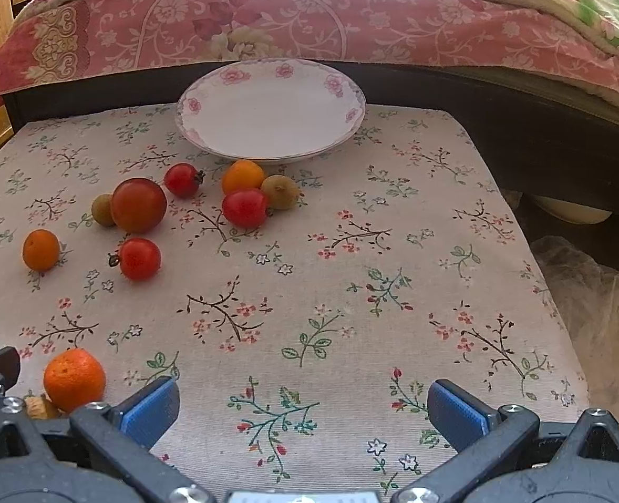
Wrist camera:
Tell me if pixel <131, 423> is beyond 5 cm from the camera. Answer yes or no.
Yes.
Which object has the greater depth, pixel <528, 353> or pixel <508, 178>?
pixel <508, 178>
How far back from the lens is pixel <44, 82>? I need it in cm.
39.0
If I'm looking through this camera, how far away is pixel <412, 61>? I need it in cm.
40.7
